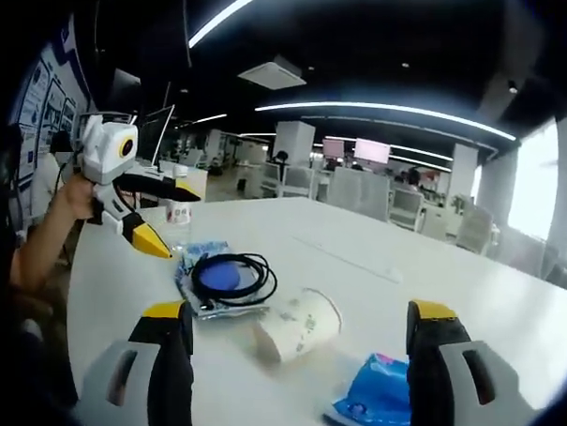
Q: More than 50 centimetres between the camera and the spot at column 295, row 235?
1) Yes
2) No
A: 1
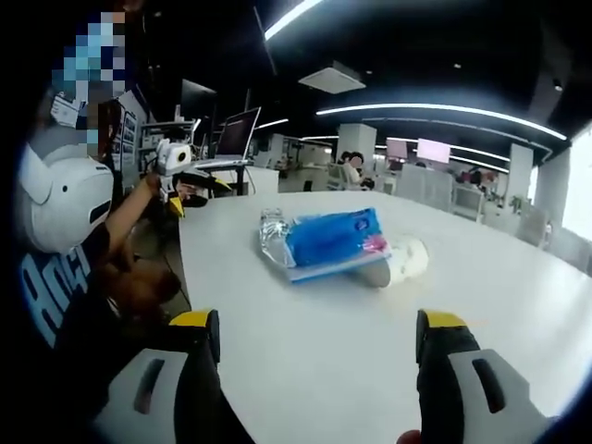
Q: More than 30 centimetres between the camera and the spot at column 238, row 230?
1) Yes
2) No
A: 1
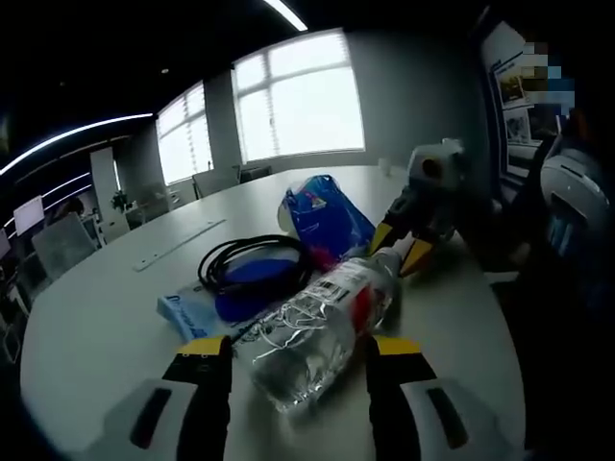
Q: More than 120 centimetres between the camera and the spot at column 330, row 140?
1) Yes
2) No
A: 1
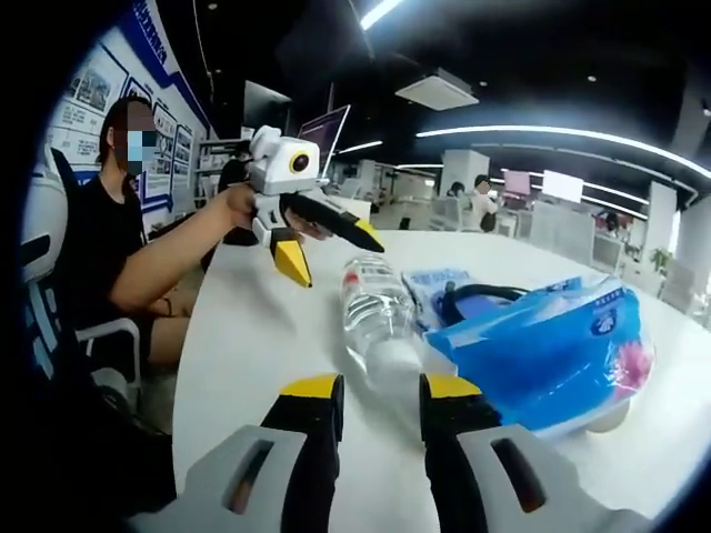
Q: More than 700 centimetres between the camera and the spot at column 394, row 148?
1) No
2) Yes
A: 1
